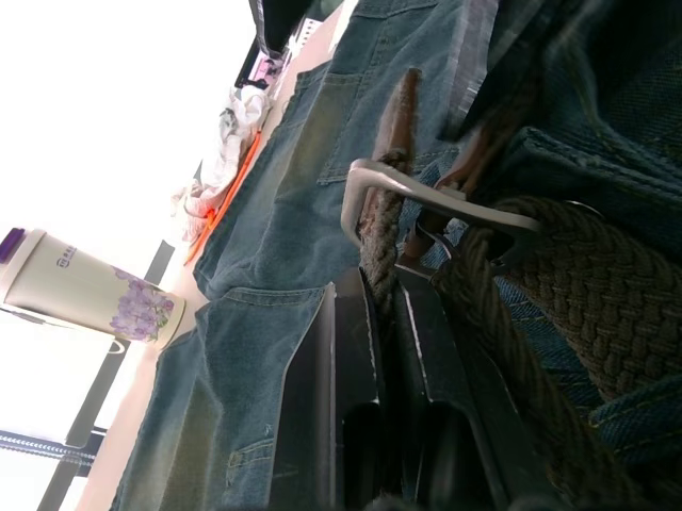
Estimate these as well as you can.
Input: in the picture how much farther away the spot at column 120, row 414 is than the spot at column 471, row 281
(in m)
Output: 0.453 metres more distance.
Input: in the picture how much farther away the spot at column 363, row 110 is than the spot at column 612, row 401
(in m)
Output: 0.229 metres more distance.
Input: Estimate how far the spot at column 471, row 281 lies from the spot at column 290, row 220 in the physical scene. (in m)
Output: I get 0.238 metres.
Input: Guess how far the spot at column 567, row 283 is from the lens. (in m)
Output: About 0.088 metres.
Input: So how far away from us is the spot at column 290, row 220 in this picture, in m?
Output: Around 0.309 metres.
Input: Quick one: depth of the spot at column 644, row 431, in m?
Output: It's 0.073 metres away.
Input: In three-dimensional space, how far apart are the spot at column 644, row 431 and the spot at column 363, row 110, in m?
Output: About 0.275 metres, straight-line.
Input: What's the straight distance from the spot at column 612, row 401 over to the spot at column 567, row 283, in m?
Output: Looks like 0.024 metres.
